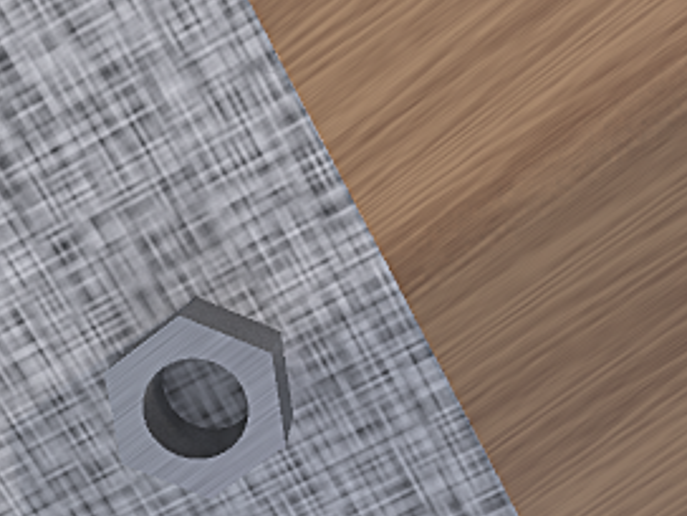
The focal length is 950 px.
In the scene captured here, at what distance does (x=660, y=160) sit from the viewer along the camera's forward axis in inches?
8.76

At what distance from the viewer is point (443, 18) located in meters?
0.219

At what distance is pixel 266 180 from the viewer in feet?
0.743

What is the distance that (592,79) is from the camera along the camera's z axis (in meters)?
0.220

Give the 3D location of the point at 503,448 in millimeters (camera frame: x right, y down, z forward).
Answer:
(41, 48, 236)

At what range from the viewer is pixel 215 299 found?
0.232 metres

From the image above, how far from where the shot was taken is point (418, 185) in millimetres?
226

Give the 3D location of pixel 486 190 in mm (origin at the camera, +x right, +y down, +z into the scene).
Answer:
(34, -16, 225)

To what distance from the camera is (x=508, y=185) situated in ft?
0.738

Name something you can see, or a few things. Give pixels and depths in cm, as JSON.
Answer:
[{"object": "nut", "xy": [183, 441], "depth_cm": 22.6}]

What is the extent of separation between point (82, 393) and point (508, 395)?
0.107 metres

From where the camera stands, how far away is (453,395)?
0.234m
